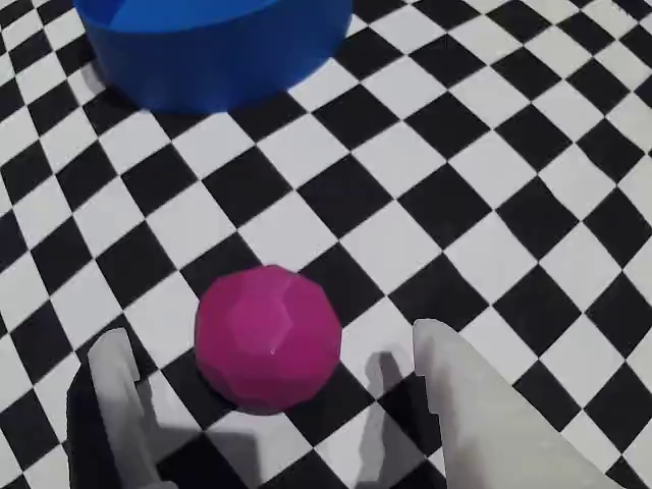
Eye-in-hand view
I'd like the distance from the camera to the pink ball located at (267,339).
A. 2.0 inches
B. 4.3 inches
B

Pick the farther one: the spot at (42,28) or the spot at (177,348).
A. the spot at (177,348)
B. the spot at (42,28)
B

What's the distance to the box located at (215,46) from the camera position?
A. 5.6 inches
B. 23.7 inches
C. 14.6 inches
D. 9.0 inches
A

distance from camera to the spot at (270,138)?
A. 6.5 inches
B. 14.1 inches
C. 66.8 inches
D. 30.7 inches
A

Is the spot at (222,428) less than 2 inches from the camera?
A. No
B. Yes
A

Determine the distance from the box located at (215,46) to the pink ball located at (267,339).
A. 1.0 inches
B. 1.8 inches
C. 3.3 inches
D. 5.9 inches
C

